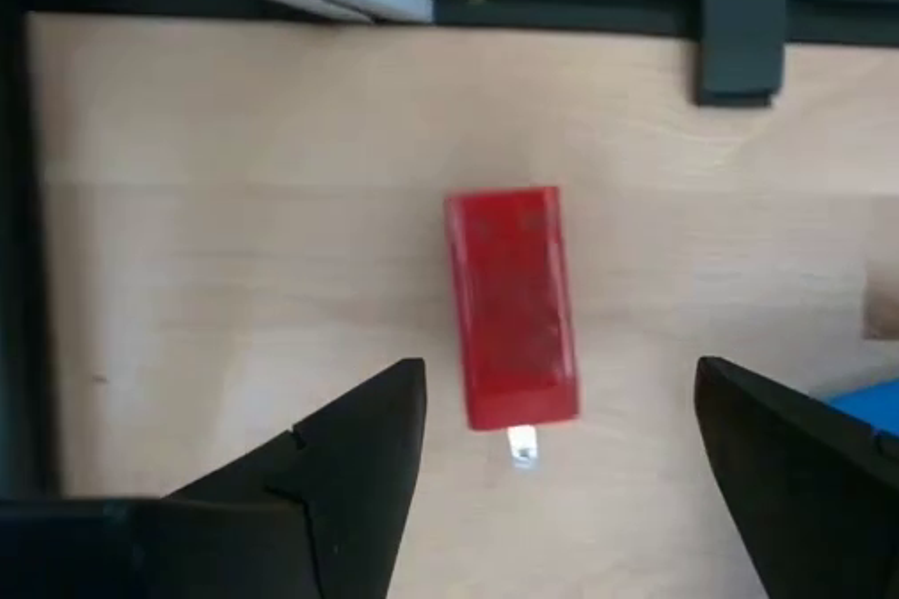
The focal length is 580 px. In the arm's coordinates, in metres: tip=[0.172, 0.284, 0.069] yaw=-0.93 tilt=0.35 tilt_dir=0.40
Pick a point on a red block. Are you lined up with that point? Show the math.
Red block: at (510, 306)
Where the gripper would land: (542, 364)
Gap right in the picture: about -0.008 m
Gap up in the picture: about 0.013 m
Picture right, in the arm's axes = (cos(yaw), sin(yaw)) = (cos(-0.93), sin(-0.93)) = (0.598, -0.802)
Picture up, in the arm's axes = (-sin(yaw), cos(yaw)) = (0.802, 0.598)
Move = gap right * picture right + gap up * picture up = -0.008 * (0.598, -0.802) + 0.013 * (0.802, 0.598) = (0.006, 0.014) m
Goal = tip + move = (0.172, 0.284) + (0.006, 0.014) = (0.178, 0.298) m
Distance to move = sqrt(0.006^2 + 0.014^2) = 0.015 m
Lined up (within 0.02 m)? 0.015 < 0.02, so yes
